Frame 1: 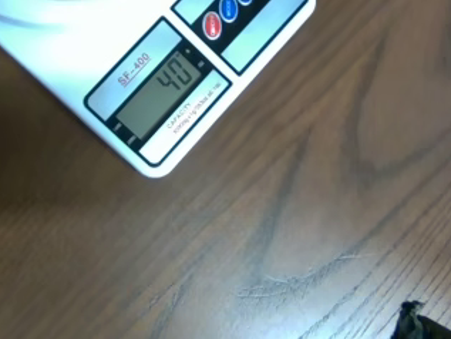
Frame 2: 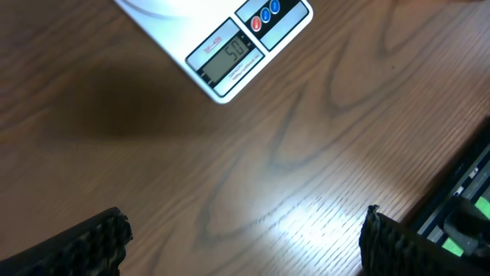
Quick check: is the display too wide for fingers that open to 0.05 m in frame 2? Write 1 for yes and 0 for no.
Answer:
0
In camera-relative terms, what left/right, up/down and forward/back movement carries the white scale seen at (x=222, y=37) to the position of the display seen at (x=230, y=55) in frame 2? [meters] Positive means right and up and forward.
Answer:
(0.01, -0.02, 0.00)
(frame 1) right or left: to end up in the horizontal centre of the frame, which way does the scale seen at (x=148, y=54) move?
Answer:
right
